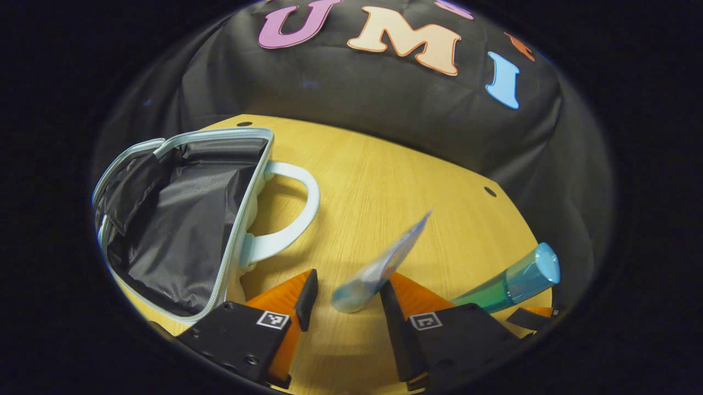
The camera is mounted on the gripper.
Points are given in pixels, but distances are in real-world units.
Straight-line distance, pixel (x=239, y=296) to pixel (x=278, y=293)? 4.9 centimeters
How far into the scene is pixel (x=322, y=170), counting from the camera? 32.0 centimeters
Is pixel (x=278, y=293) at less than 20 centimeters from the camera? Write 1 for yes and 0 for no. 1
